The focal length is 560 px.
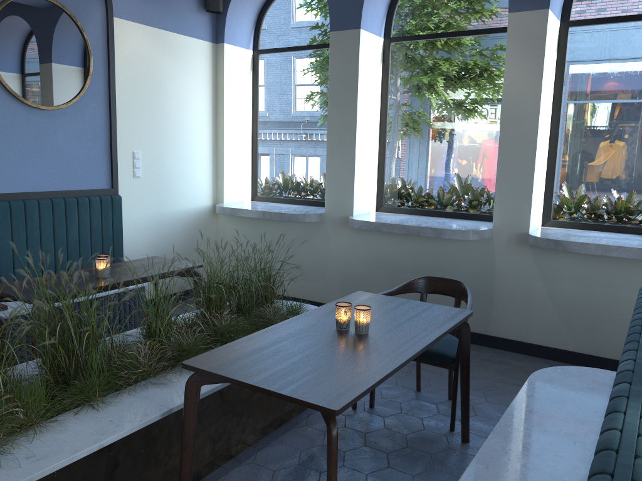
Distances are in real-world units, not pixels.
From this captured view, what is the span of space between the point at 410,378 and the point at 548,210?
197 cm

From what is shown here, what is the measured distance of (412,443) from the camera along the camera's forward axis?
3.06 m

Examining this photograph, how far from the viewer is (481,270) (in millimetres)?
4637

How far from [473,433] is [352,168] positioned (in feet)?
8.92

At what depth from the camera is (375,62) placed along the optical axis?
5.29 metres

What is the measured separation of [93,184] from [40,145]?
560 millimetres

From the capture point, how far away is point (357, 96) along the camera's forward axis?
5.06m

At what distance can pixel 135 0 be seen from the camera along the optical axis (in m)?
4.96

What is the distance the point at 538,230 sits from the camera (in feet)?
14.9

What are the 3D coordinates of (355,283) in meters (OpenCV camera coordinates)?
(0.33, 0.41, 5.30)

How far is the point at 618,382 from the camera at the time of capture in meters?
1.59

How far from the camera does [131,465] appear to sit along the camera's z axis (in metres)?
2.27

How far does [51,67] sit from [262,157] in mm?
2485

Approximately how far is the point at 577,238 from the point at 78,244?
3.97 m

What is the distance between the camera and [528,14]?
422 centimetres

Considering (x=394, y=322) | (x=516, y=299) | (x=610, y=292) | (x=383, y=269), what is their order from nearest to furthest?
1. (x=394, y=322)
2. (x=610, y=292)
3. (x=516, y=299)
4. (x=383, y=269)

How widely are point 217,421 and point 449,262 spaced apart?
2.72 metres

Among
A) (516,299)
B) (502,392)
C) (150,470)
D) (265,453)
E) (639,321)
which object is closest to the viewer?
(639,321)

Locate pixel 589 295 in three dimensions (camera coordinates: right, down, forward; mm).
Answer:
(2032, 416, 4216)

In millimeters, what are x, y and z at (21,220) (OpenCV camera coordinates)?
(-2271, -155, 4218)

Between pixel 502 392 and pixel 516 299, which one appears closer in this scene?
pixel 502 392

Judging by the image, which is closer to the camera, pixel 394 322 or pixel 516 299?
pixel 394 322

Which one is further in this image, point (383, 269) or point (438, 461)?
point (383, 269)
